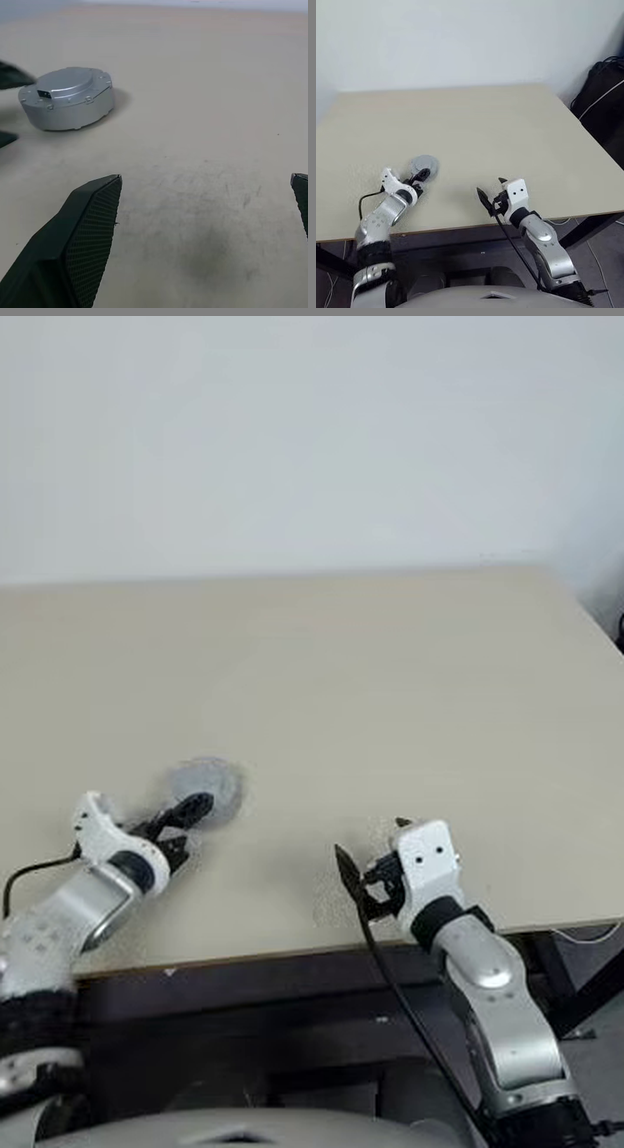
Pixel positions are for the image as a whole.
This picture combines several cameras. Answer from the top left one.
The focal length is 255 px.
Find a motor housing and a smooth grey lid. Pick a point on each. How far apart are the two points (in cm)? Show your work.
Motor housing: at (70, 111), depth ≈ 23.3 cm
Smooth grey lid: at (65, 82), depth ≈ 24.1 cm
Difference across the image ≈ 3.0 cm
Depth difference = 24.1 - 23.3 = 0.8 cm
Straight-line distance = sqrt(difference across the image^2 + depth difference^2) = sqrt(3.0^2 + 0.8^2) = 3.1 cm
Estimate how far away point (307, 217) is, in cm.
9.2
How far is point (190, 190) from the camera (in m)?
0.186
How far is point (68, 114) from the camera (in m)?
0.234
